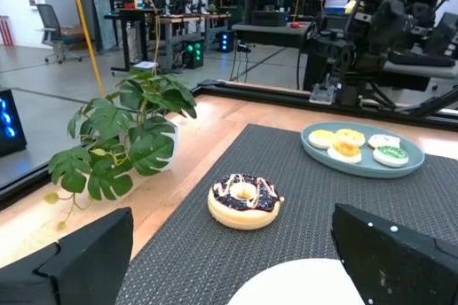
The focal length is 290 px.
Operator: Check whether the potted green plant sits less than 10 centimeters away from the jaw tips.
(1) No (2) Yes
Robot: (1)
Operator: Check whether the chocolate-iced donut sits less than 50 centimeters away from the jaw tips.
(1) No (2) Yes
Robot: (2)
